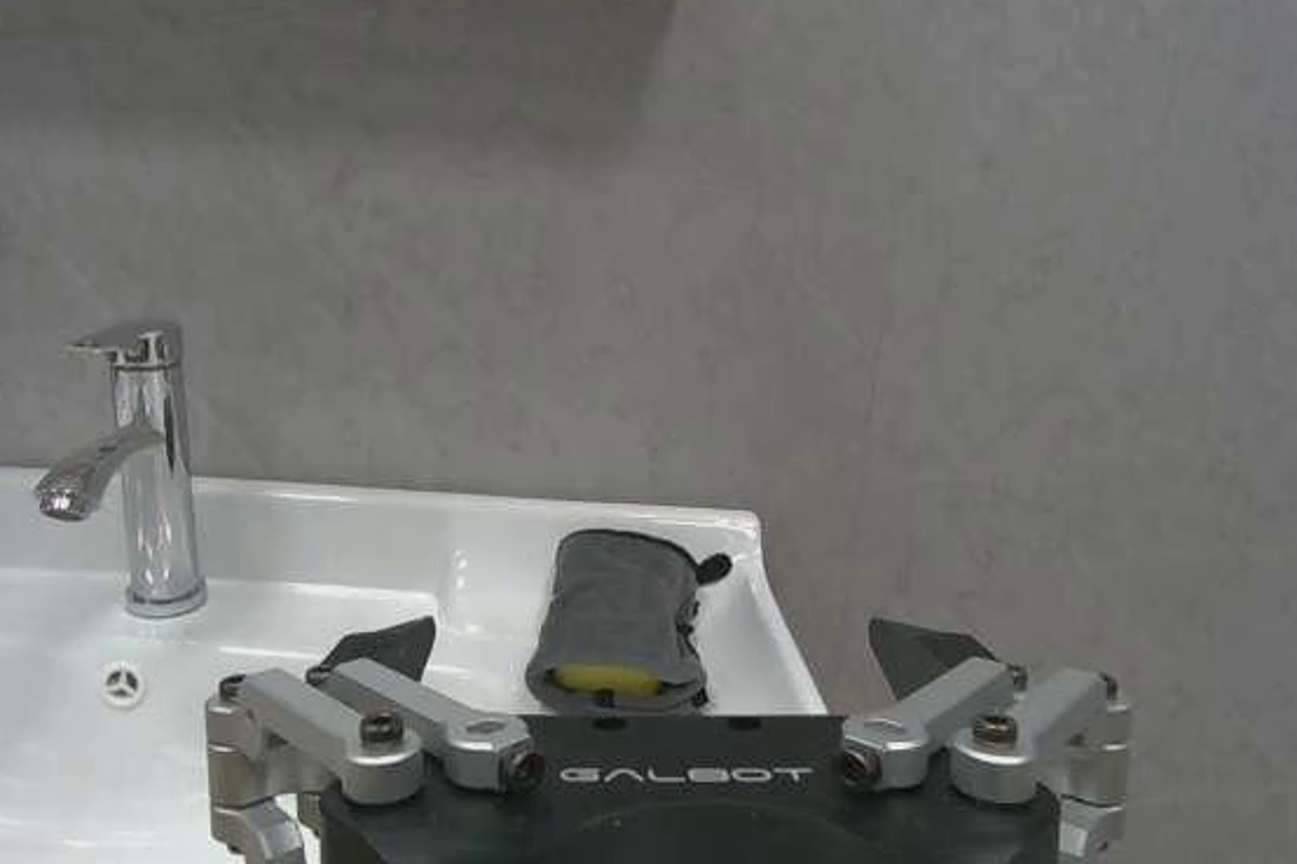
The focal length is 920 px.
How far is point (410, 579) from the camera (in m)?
0.648
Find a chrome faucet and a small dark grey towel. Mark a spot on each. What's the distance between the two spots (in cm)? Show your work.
Chrome faucet: pixel (143, 448), depth ≈ 55.4 cm
Small dark grey towel: pixel (623, 607), depth ≈ 54.8 cm
Offset in the image plane ≈ 30.8 cm
Depth offset = 55.4 - 54.8 = 0.6 cm
Total distance = sqrt(offset in the image plane^2 + depth offset^2) = sqrt(30.8^2 + 0.6^2) = 30.8 cm
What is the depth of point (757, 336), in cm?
66.0
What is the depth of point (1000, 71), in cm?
62.4
